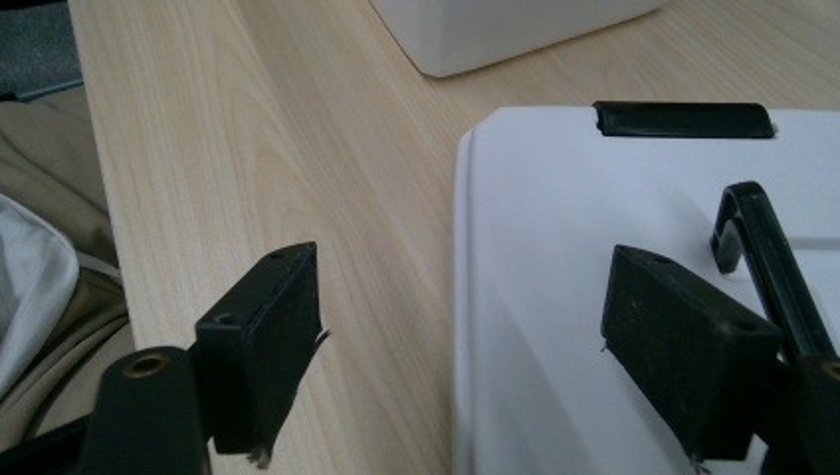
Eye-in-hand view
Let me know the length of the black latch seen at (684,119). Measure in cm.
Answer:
about 6.8 centimeters
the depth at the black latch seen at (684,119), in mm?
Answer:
about 170 millimeters
